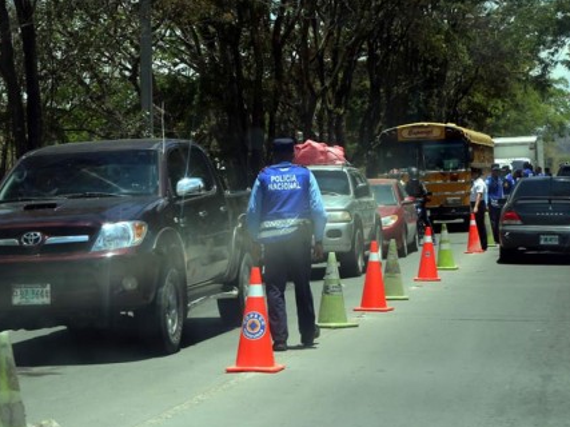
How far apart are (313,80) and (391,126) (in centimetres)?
1202

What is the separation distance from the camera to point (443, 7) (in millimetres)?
38519

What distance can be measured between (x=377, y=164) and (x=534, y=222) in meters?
15.3

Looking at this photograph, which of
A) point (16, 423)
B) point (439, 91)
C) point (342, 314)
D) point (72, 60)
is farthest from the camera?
point (439, 91)

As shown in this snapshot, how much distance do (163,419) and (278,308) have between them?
2.80 metres

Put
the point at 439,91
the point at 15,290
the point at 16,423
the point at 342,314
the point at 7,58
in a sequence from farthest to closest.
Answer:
the point at 439,91, the point at 7,58, the point at 342,314, the point at 15,290, the point at 16,423

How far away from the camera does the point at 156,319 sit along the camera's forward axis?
10.4 meters

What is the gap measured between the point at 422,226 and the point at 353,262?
35.1ft

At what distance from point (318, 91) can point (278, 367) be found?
88.9 ft

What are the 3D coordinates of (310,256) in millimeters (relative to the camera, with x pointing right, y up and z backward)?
(232, -396, -10673)

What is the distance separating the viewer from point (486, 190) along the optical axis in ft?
88.4

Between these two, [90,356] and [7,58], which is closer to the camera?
[90,356]

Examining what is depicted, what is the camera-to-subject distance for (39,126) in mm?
19785

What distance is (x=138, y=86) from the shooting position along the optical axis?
32077mm

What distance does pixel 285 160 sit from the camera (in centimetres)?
1075

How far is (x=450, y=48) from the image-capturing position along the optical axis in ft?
143

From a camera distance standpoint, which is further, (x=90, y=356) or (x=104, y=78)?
(x=104, y=78)

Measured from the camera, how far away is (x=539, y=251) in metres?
22.0

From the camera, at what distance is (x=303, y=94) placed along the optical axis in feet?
106

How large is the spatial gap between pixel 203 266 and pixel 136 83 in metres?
20.9

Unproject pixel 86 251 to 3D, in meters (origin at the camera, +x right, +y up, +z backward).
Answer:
(-1.68, -0.32, -9.96)

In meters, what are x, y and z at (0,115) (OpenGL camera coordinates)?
(-6.81, 2.35, -28.26)

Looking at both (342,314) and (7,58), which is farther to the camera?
(7,58)
